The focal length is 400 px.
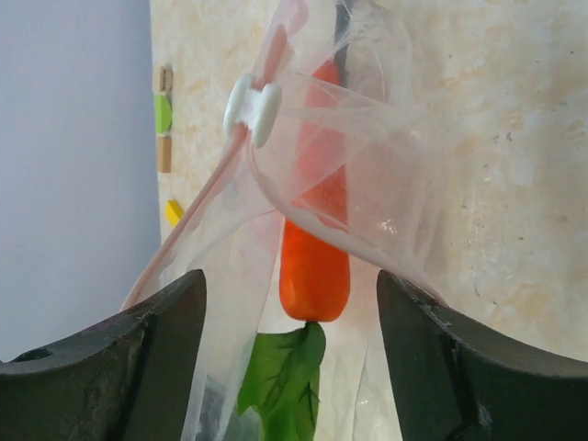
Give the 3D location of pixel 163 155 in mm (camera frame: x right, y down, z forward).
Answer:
(-192, -95, 586)

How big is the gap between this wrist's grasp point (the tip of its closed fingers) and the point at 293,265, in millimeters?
77

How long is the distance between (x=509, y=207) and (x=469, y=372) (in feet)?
0.545

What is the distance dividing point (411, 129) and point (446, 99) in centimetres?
2.7

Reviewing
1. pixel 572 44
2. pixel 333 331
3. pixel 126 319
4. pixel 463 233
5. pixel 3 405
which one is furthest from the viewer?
pixel 333 331

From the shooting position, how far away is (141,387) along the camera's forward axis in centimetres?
8.7

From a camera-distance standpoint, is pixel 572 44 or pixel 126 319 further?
pixel 572 44

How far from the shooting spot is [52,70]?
0.591 meters

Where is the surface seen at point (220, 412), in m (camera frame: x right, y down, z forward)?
(-0.034, 0.088, 0.182)

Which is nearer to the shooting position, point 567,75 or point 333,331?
point 567,75

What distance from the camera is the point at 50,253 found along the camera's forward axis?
59.8cm

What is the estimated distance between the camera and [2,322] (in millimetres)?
566

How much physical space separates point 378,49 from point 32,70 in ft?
1.781

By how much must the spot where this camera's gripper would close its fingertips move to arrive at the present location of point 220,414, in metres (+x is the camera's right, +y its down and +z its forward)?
(-0.033, 0.068, 0.033)

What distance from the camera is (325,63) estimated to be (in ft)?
0.892

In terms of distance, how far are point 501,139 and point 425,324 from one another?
15.8 cm

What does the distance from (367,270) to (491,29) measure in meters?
0.171

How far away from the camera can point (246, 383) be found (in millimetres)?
188

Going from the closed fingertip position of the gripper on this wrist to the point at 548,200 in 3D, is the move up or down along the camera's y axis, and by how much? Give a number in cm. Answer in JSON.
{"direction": "up", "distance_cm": 3.1}

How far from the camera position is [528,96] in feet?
0.651

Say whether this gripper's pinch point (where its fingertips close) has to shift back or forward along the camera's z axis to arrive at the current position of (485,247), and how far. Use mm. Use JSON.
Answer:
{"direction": "forward", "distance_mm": 72}

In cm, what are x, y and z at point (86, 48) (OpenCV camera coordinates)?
(-32.1, -26.7, 61.8)

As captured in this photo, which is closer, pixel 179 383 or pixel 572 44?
pixel 179 383

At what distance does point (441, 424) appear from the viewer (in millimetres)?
83

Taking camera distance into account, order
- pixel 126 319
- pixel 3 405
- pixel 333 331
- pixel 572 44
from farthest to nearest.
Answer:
pixel 333 331, pixel 572 44, pixel 126 319, pixel 3 405

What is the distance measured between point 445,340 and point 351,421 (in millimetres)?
269

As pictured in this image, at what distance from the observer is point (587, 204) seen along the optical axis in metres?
0.181
